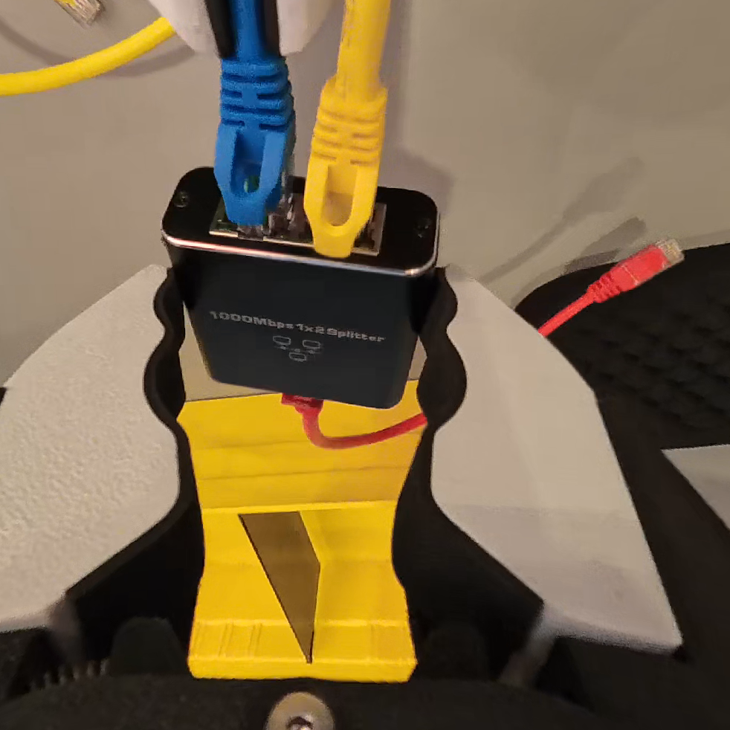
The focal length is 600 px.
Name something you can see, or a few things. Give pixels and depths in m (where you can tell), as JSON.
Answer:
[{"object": "black switch", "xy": [301, 317], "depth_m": 0.124}, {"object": "yellow bin", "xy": [301, 595], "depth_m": 0.449}, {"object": "blue cord", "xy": [250, 139]}, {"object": "red cord", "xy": [346, 444]}, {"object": "yellow cord", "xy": [347, 154]}]

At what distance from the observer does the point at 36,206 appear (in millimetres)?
308

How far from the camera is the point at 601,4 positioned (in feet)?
0.787

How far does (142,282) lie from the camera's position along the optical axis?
112 mm

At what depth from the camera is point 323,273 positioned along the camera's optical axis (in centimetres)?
11.1

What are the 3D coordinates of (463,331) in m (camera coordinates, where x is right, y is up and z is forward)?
(0.016, 0.007, 0.107)

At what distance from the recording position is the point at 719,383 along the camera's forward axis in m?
0.339

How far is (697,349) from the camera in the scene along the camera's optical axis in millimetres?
326

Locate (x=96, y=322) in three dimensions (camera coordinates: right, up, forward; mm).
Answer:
(-48, 8, 101)

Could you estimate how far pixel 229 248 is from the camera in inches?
4.31

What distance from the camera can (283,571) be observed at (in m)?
0.415
